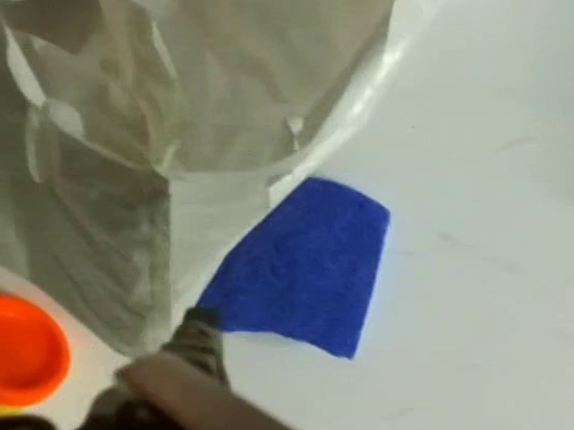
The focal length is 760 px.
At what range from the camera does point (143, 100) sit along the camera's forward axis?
190mm

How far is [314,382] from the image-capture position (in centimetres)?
33.2

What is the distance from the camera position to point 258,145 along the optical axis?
197mm

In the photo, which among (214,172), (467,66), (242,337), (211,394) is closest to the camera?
(211,394)

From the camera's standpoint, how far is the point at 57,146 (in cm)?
19.2

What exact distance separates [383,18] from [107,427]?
0.161 metres

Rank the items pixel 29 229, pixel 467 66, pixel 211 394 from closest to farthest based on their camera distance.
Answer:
pixel 211 394, pixel 29 229, pixel 467 66

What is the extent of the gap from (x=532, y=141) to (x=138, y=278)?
0.535 ft

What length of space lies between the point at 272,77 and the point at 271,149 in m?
0.029

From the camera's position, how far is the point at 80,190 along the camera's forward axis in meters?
0.193

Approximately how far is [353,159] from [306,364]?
9.4 cm

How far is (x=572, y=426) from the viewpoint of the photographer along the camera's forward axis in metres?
0.319

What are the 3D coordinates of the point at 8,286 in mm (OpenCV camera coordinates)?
(-124, 32, 341)

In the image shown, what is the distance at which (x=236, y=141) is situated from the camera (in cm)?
19.6

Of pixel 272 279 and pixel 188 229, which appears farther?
pixel 272 279

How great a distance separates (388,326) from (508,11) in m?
0.132

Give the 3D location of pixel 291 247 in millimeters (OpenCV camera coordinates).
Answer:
(1, 12, 287)

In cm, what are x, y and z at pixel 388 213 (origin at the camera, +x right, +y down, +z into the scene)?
(3.8, 0.0, 28.8)

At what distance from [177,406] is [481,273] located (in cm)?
21.5

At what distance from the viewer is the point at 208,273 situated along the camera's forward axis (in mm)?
200

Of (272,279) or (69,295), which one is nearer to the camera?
(69,295)

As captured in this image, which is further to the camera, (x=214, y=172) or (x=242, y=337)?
(x=242, y=337)

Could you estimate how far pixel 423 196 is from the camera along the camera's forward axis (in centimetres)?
29.7
